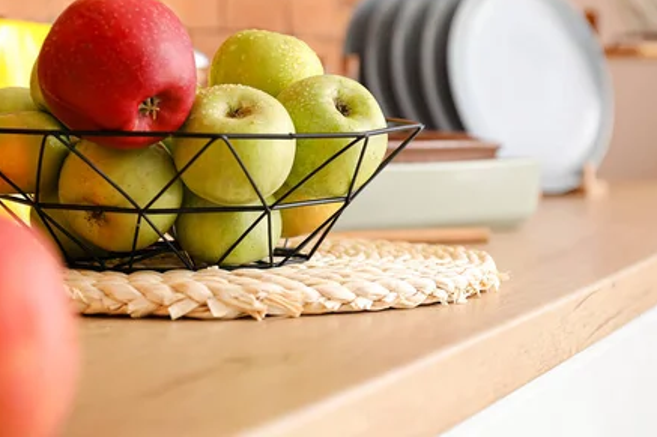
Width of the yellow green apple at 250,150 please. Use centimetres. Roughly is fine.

6cm or so.

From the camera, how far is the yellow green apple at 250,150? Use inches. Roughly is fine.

37in.

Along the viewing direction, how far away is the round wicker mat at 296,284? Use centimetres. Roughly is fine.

96cm.

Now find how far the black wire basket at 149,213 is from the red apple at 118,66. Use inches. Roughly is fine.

My estimate is 3in.

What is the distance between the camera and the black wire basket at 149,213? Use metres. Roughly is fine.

0.97m.

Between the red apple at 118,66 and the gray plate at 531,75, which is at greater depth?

The gray plate is deeper.

